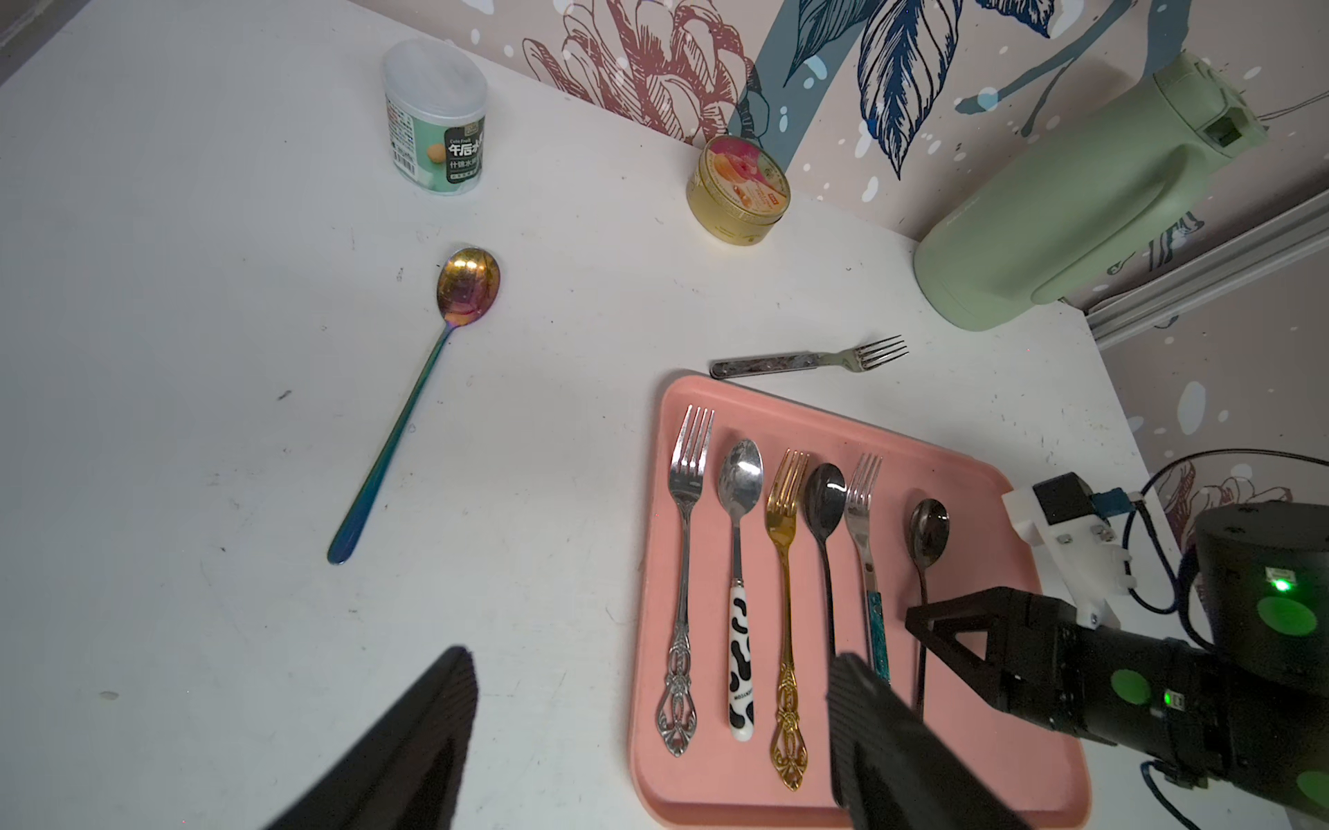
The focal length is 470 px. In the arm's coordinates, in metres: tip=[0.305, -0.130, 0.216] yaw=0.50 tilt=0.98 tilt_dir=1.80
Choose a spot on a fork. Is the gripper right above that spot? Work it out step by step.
Fork: pixel (675, 716)
Spot straight below the gripper: (522, 659)
Gap right in the image: about 0.092 m
Gap up in the image: about -0.029 m
Image right, in the arm's axes = (cos(yaw), sin(yaw)) = (cos(0.50), sin(0.50)) = (0.878, 0.479)
Image up, in the arm's axes = (-sin(yaw), cos(yaw)) = (-0.479, 0.878)
Move = gap right * image right + gap up * image up = 0.092 * (0.878, 0.479) + (-0.029) * (-0.479, 0.878) = (0.095, 0.019) m
New position = tip + move = (0.305, -0.130) + (0.095, 0.019) = (0.400, -0.111) m
Length of the move = sqrt(0.095^2 + 0.019^2) = 0.097 m
Lined up (within 0.02 m)? 0.097 >= 0.02, so no
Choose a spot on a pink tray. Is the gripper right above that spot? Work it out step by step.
Pink tray: pixel (713, 788)
Spot straight below the gripper: (522, 659)
Gap right in the image: about 0.117 m
Gap up in the image: about -0.065 m
Image right, in the arm's axes = (cos(yaw), sin(yaw)) = (cos(0.50), sin(0.50)) = (0.878, 0.479)
Image up, in the arm's axes = (-sin(yaw), cos(yaw)) = (-0.479, 0.878)
Move = gap right * image right + gap up * image up = 0.117 * (0.878, 0.479) + (-0.065) * (-0.479, 0.878) = (0.134, -0.001) m
New position = tip + move = (0.305, -0.130) + (0.134, -0.001) = (0.439, -0.131) m
Length of the move = sqrt(0.134^2 + (-0.001)^2) = 0.134 m
Lined up (within 0.02 m)? 0.134 >= 0.02, so no
